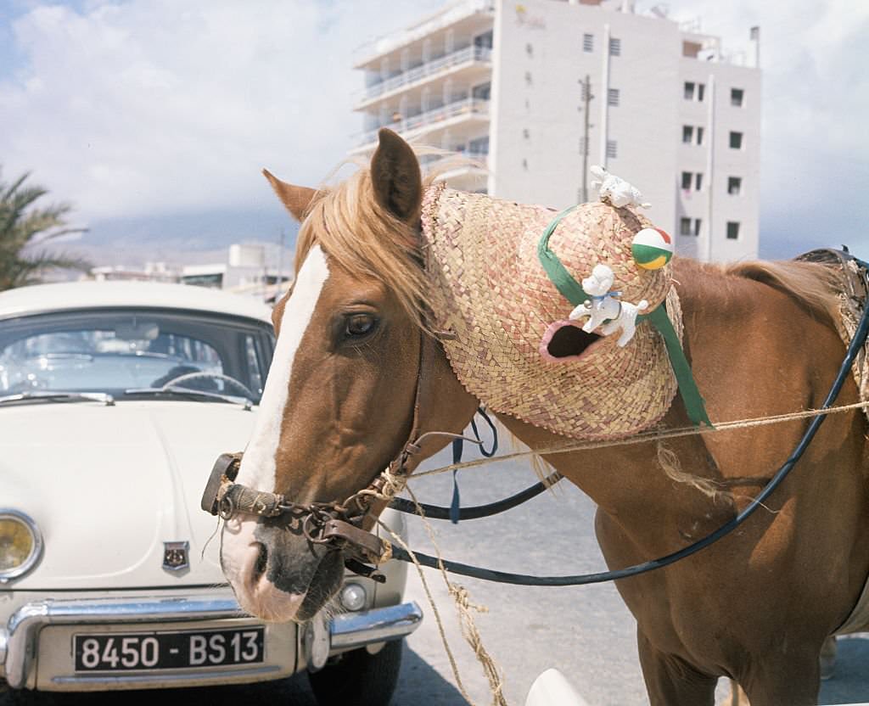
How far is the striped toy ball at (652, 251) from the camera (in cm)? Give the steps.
Opposite edges: (652, 227), (652, 270)
Physical size ≈ 8.9 cm
Size in the image = 270 − 227 = 43 px
Focal length ≈ 940 px
Distance from the camera = focal length × physical size ÷ size in the image = 940 × 8.9 ÷ 43 = 194.6 cm
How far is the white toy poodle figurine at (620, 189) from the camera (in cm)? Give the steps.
Opposite edges: (590, 170), (650, 206)
Physical size ≈ 15.1 cm
Size in the image = √((650 − 590)² + (206 − 170)²) = 70 px
Distance from the camera = focal length × physical size ÷ size in the image = 940 × 15.1 ÷ 70 = 202.8 cm
